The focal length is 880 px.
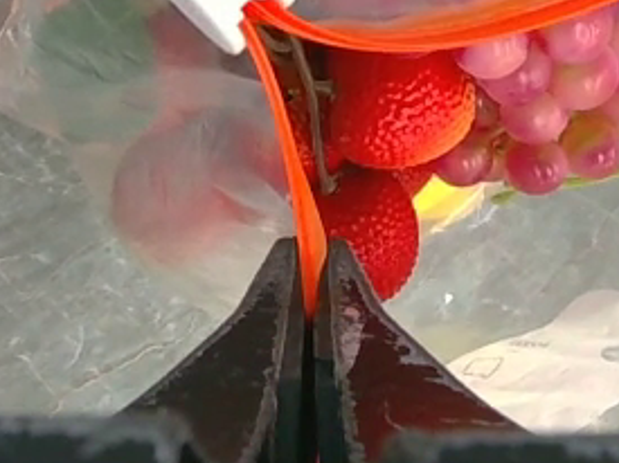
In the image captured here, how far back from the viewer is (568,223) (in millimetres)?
421

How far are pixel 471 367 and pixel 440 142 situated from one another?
22.7 cm

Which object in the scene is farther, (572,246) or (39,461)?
(572,246)

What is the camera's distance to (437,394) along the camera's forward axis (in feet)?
0.276

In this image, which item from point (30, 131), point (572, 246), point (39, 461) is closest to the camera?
point (39, 461)

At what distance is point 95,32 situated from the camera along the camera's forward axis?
1.004 ft

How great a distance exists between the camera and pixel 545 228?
1.367ft

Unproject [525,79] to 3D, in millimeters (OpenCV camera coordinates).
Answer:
(52, -37, 208)

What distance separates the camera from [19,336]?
1.108 ft

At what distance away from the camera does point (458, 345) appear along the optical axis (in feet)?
1.365

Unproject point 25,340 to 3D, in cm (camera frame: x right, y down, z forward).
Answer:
(-10.7, 4.0, 33.9)

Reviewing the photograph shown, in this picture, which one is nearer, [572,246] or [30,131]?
[30,131]

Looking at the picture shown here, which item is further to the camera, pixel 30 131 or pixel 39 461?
pixel 30 131

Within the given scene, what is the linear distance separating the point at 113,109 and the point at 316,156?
11.9 cm

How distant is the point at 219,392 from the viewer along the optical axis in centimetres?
8.5

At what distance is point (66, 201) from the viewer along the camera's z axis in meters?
0.330

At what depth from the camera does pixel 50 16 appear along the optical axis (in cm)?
30.5

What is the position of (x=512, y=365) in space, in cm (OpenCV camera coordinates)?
(9.8, 6.4, 43.2)

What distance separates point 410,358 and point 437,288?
31.3cm

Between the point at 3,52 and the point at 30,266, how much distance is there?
80mm

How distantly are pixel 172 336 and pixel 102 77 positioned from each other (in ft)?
0.360

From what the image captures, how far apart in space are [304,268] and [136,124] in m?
0.205

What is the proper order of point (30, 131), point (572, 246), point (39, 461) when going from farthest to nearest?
point (572, 246) → point (30, 131) → point (39, 461)
